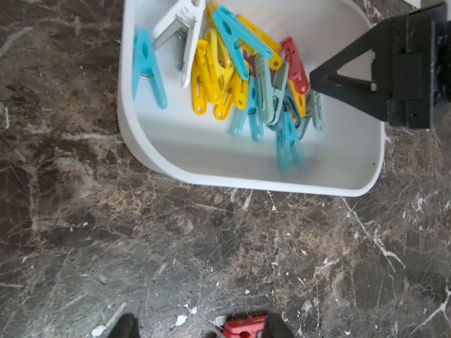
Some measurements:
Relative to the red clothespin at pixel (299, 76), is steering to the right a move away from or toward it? toward
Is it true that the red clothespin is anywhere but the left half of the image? yes
